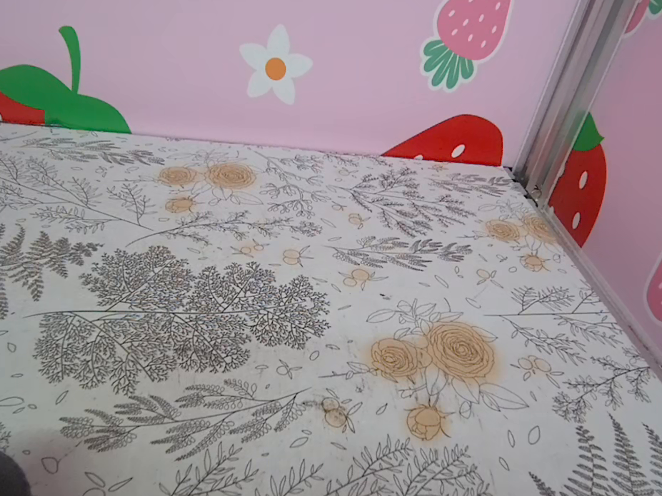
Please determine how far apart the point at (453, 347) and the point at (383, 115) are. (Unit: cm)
26.3 cm.

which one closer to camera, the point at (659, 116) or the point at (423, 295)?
The point at (423, 295).

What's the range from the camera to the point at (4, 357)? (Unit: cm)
22.8 cm.

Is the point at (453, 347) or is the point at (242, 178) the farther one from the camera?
The point at (242, 178).

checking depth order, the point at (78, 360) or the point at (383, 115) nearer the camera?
The point at (78, 360).

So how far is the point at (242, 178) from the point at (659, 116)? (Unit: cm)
32.8 cm.

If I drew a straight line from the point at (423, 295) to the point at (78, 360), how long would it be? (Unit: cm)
20.2 cm.

